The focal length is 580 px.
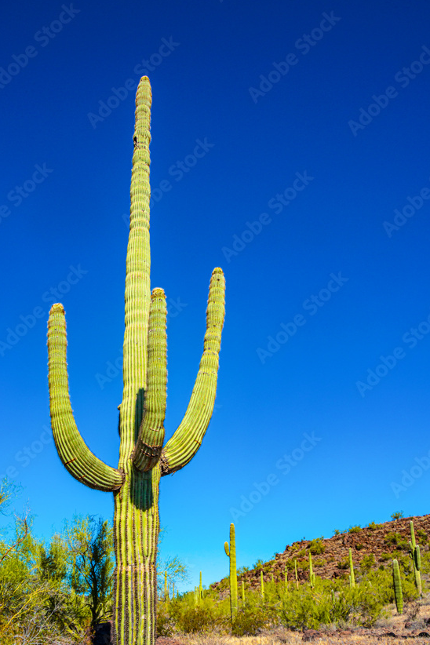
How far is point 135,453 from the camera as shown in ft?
27.0

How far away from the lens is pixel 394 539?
32.6 meters

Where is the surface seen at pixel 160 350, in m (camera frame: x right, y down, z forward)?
(-0.73, 0.38, 7.76)

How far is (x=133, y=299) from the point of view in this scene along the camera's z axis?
9712 mm

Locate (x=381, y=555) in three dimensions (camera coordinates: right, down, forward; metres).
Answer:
(9.03, 12.61, 31.12)

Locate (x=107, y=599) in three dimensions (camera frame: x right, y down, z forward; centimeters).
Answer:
(-251, 644, 1323)

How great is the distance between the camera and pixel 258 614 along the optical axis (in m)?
15.3

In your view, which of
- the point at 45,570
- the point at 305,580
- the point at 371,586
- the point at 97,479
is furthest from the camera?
the point at 305,580

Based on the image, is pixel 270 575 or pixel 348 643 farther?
pixel 270 575

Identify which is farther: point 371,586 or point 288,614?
point 371,586

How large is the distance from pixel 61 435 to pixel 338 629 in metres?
10.5

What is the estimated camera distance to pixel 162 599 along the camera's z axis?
48.8ft

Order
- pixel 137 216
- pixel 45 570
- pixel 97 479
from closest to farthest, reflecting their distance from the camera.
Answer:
pixel 97 479, pixel 137 216, pixel 45 570

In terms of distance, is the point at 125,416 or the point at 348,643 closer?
the point at 125,416

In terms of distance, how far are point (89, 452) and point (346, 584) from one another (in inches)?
621

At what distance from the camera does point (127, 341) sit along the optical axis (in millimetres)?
9426

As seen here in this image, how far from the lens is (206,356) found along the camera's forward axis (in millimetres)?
9040

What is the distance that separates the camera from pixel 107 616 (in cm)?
1327

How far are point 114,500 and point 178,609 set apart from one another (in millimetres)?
7792

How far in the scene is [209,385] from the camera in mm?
8921

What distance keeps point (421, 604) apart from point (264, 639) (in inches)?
380

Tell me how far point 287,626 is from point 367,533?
2134cm

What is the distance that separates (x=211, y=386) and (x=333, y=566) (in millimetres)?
25677
